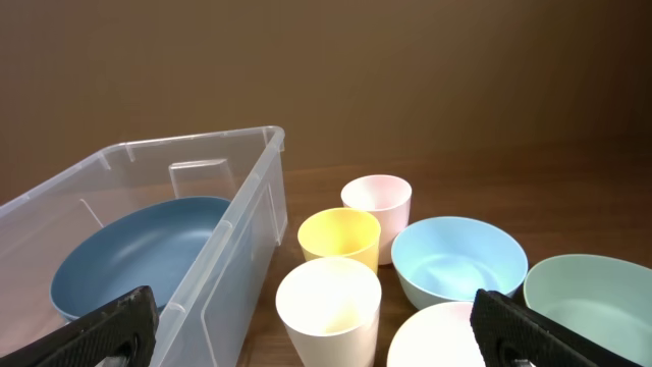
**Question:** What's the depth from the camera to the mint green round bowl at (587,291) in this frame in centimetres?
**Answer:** Looks like 28.8 centimetres.

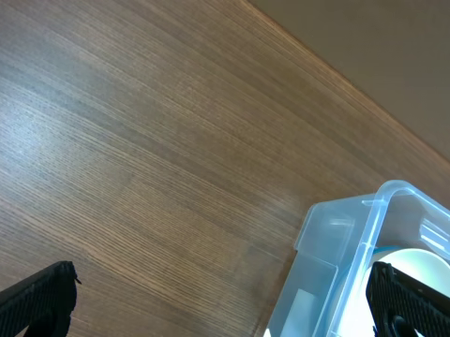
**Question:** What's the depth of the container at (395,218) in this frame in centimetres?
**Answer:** Looks like 36.1 centimetres.

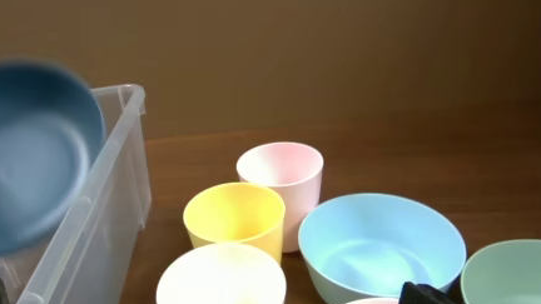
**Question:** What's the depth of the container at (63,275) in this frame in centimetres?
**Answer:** Looks like 19.9 centimetres.

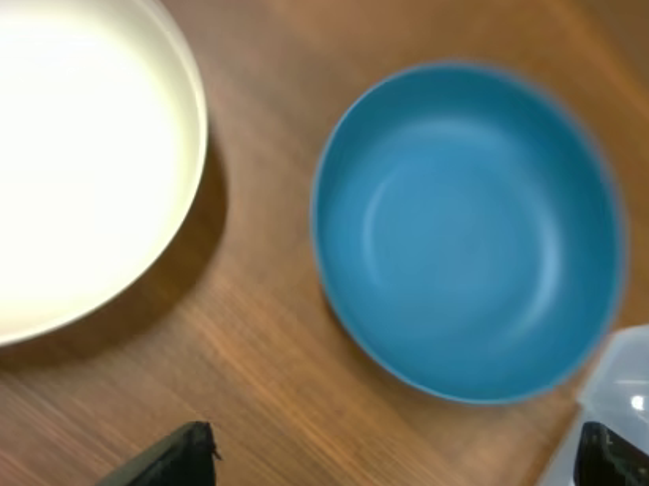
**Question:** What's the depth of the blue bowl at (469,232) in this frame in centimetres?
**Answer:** Looks like 34.9 centimetres.

